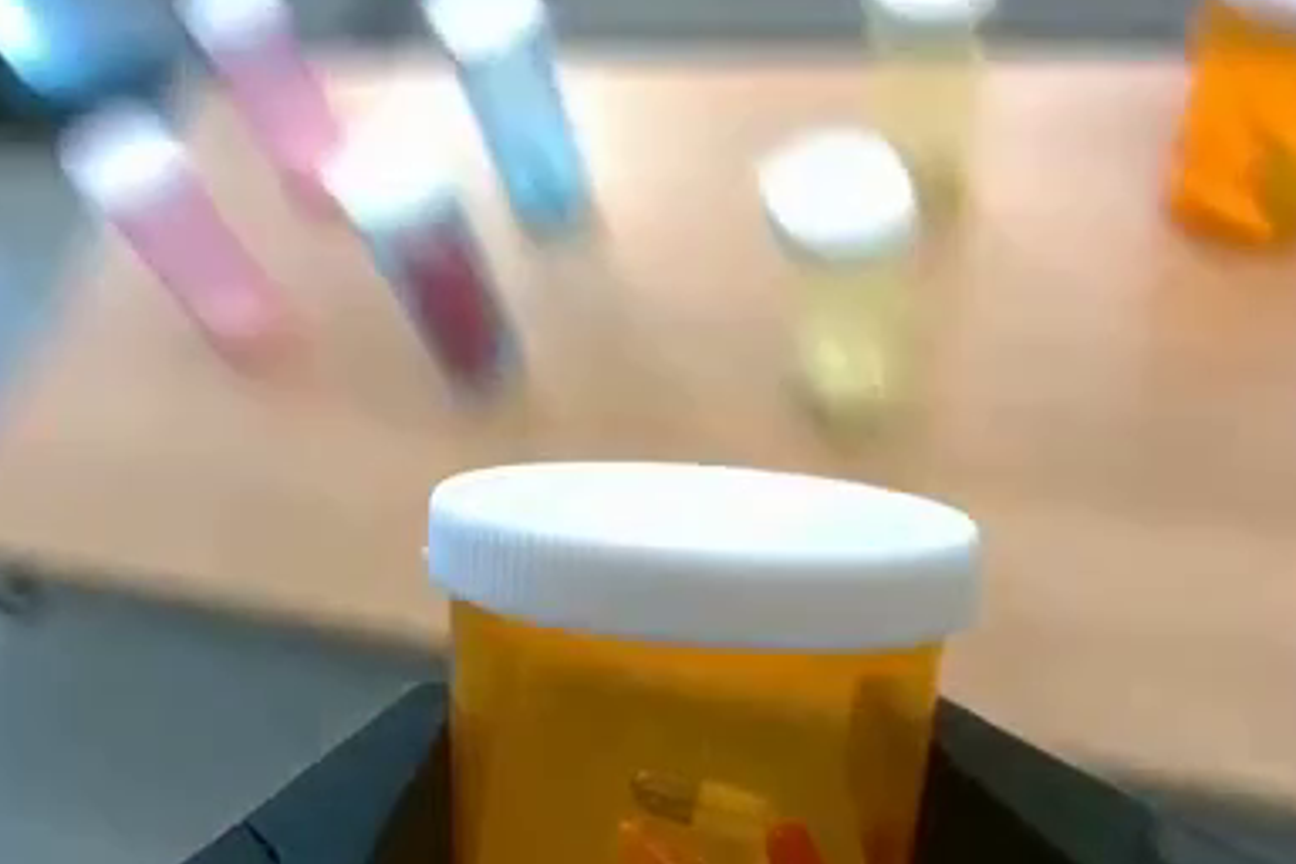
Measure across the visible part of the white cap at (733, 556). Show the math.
True size ≈ 4.1 cm
Edges: (428, 544), (978, 566)
Size in the image = √((978 − 428)² + (566 − 544)²) = 550 px
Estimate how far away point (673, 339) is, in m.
0.272
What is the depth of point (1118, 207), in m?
0.258
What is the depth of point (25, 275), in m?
0.417
